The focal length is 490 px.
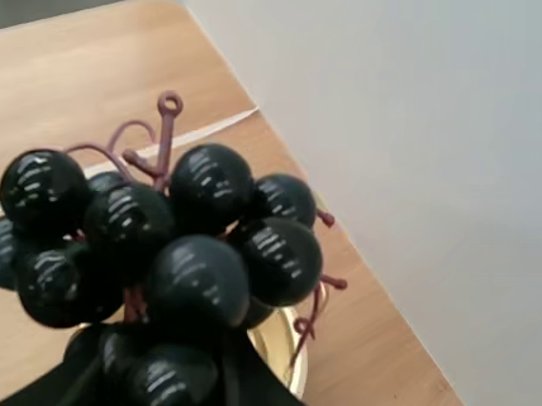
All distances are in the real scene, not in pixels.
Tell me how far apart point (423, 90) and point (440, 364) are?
254 millimetres

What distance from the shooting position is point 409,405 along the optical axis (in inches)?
17.12

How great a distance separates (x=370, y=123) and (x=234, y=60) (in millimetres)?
231

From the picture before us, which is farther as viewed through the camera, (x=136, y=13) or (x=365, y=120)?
(x=136, y=13)

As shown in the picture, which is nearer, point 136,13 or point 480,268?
point 480,268

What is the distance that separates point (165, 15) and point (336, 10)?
0.992 feet

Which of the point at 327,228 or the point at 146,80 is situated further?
the point at 146,80

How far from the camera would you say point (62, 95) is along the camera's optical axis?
527 millimetres

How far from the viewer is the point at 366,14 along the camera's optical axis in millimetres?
377

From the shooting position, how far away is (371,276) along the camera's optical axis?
0.494 metres

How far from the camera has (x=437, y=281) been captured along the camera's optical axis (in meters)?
0.420

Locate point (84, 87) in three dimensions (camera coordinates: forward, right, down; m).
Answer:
(0.538, -0.210, -0.130)

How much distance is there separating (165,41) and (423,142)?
368mm

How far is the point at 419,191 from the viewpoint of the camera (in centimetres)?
39.8

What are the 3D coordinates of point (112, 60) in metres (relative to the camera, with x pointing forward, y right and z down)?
(0.568, -0.188, -0.169)

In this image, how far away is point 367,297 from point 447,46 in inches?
9.74

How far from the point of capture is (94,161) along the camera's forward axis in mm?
493

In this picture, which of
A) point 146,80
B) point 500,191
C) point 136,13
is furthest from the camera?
point 136,13

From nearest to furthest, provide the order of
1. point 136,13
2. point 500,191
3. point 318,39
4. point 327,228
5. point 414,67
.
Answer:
point 500,191 → point 414,67 → point 318,39 → point 327,228 → point 136,13

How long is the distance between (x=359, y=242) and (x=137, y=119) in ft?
0.886

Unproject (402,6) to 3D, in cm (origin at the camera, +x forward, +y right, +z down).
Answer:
(34.7, 8.9, -13.5)

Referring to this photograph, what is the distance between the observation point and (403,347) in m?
0.462

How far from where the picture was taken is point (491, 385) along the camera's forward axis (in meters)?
0.409
